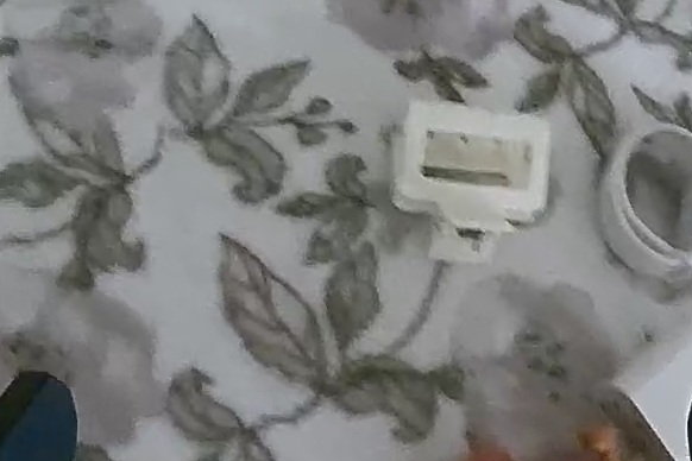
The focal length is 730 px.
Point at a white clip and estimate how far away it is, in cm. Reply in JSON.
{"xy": [476, 171], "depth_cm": 24.5}
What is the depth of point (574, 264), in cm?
26.2
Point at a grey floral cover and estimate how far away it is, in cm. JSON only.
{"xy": [20, 10], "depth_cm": 27.1}
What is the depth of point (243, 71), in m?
0.274
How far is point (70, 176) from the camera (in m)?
0.246
